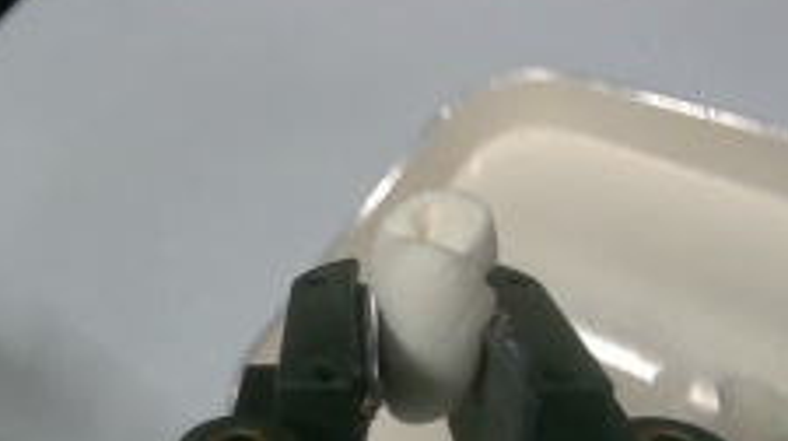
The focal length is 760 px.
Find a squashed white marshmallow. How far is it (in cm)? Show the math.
Position in the image: (436, 232)
Edge pixels: (434, 190), (434, 418)
Size in pixels = 418 - 190 = 228 px
True size ≈ 2.9 cm
Distance = focal length * true size / size in pixels = 760 * 2.9 / 228 = 9.7 cm
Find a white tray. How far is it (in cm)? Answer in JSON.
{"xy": [775, 271], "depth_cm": 19.3}
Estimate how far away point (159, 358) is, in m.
0.259
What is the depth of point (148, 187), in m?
0.310
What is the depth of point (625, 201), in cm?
21.9
